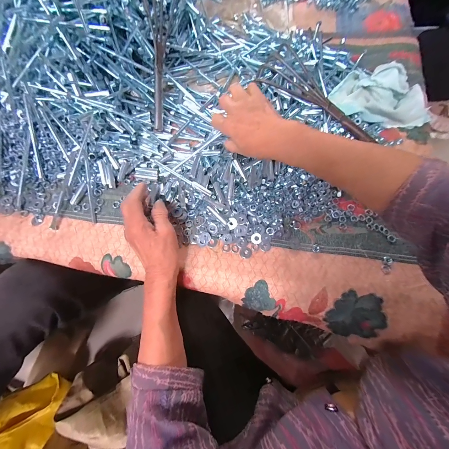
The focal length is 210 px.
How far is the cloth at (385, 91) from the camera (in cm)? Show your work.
Edge pixels: (328, 96), (425, 96)
Real size ≈ 19.2 cm
Size in the image = 425 − 328 = 97 px
Depth = focal length × real size ÷ size in the image = 210 × 19.2 ÷ 97 = 41.6 cm
